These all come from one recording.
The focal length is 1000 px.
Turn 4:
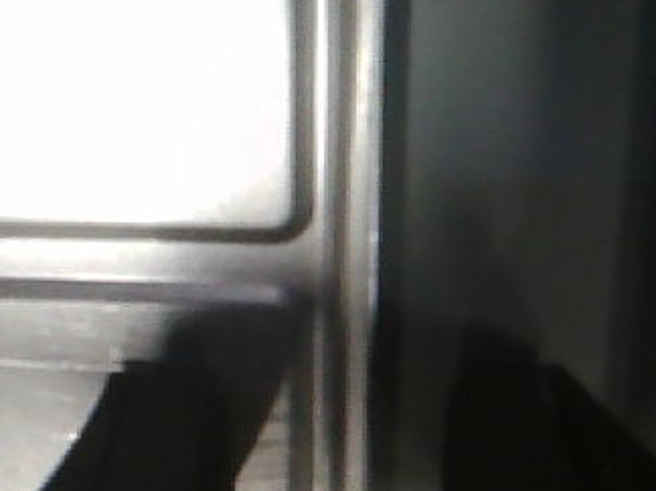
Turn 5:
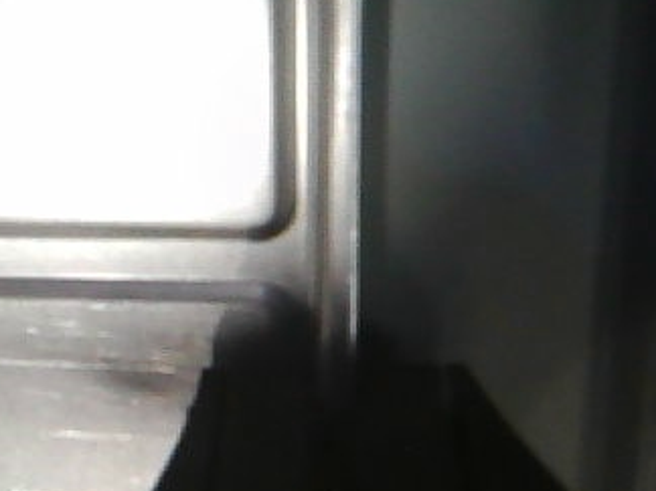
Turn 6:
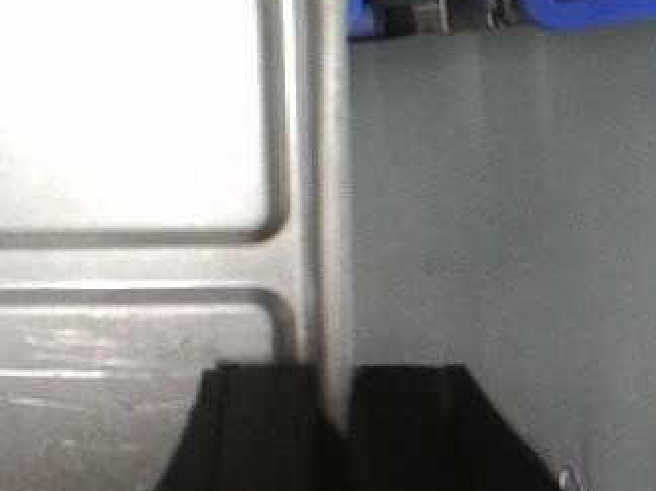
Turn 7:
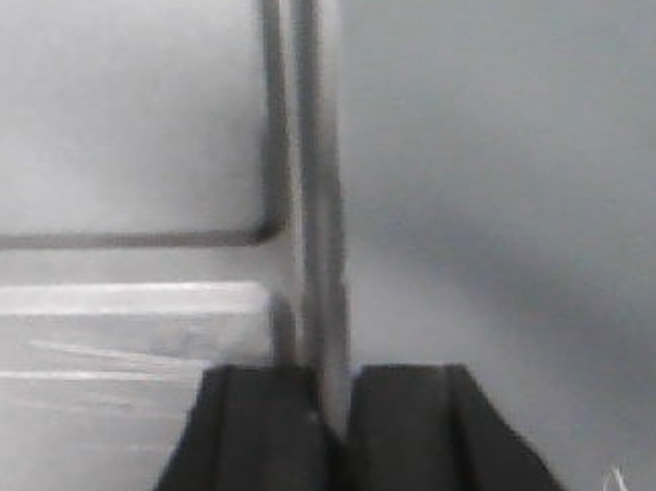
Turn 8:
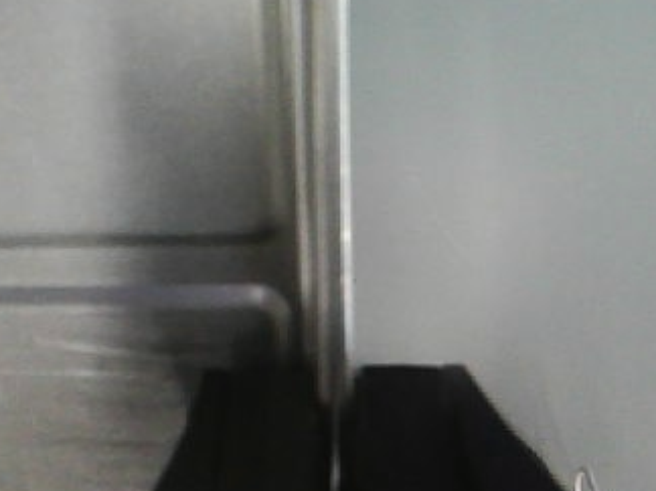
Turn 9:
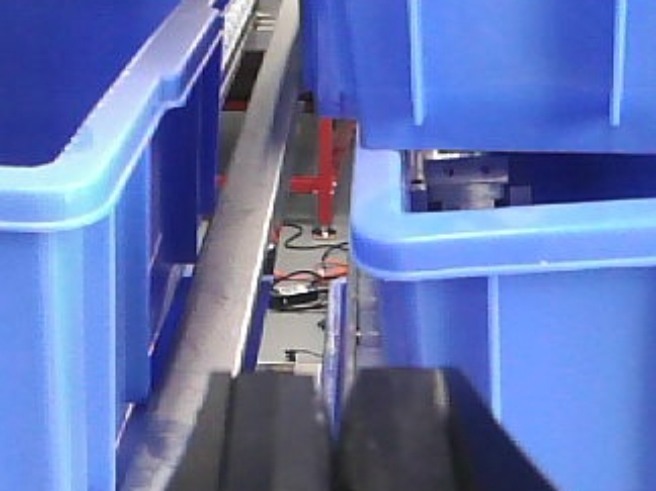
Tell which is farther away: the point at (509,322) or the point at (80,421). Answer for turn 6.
The point at (509,322)
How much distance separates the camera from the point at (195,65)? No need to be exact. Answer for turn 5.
12 cm
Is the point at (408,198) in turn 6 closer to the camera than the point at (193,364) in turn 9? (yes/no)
No
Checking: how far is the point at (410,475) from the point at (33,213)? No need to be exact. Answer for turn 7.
7 cm
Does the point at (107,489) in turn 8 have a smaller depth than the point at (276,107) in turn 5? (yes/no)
No
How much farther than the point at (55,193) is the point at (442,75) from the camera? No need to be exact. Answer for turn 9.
5 cm
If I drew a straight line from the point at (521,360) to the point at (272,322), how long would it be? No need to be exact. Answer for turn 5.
3 cm
